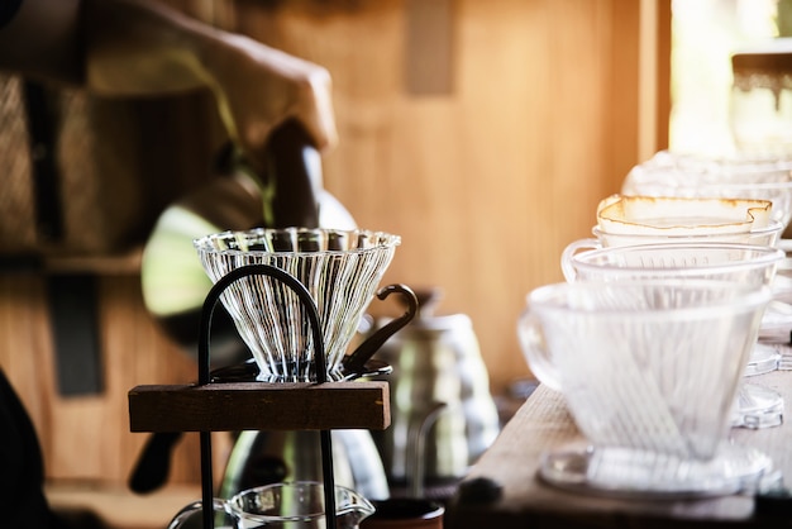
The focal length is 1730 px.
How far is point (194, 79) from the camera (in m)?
1.470
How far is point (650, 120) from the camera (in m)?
1.970
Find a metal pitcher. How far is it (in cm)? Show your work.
Position in the image: (435, 398)
Edge pixels: (418, 494), (438, 291)
Span in pixels = sqrt((438 - 418)^2 + (494 - 291)^2) = 204 px
Actual span: about 18.5 cm
Depth = focal length * actual span / span in pixels = 1730 * 18.5 / 204 = 156.9 cm
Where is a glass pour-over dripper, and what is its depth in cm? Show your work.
Position in the image: (281, 309)
Edge pixels: (223, 296), (413, 311)
Span in pixels = sqrt((413 - 223)^2 + (311 - 296)^2) = 191 px
Actual span: about 9.8 cm
Depth = focal length * actual span / span in pixels = 1730 * 9.8 / 191 = 88.8 cm
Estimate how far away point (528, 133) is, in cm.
213.3
